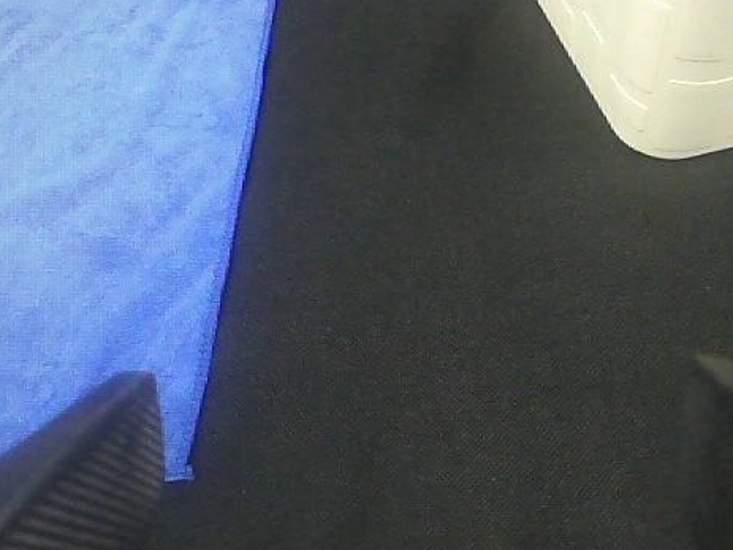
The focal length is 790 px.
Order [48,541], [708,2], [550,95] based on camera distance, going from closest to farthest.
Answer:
[48,541] < [708,2] < [550,95]

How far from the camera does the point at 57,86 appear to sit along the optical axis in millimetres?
487

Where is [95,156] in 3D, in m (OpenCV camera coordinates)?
(-0.152, -0.067, 0.452)

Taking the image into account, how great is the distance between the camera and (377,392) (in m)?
0.359

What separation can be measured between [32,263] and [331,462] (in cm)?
18.9

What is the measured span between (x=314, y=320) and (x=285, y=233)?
56 mm

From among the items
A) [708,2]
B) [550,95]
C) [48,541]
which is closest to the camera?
[48,541]

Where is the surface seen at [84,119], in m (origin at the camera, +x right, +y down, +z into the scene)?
(-0.164, -0.091, 0.469)

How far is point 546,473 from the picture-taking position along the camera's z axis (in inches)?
13.05

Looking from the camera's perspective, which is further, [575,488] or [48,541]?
[575,488]

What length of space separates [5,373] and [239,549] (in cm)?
14.2

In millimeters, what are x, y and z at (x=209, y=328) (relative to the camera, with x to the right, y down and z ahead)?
(-74, 25, 384)

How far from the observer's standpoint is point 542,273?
38.5 centimetres

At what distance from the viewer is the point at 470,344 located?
1.205 ft

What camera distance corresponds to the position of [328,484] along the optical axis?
338 millimetres

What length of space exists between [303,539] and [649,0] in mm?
269

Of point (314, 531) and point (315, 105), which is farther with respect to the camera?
point (315, 105)

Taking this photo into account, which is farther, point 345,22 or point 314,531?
point 345,22

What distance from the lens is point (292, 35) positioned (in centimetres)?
50.3

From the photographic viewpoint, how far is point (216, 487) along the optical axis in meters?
0.341

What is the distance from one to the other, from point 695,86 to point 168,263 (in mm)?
272

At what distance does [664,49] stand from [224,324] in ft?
0.791

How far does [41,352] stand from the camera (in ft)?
1.261
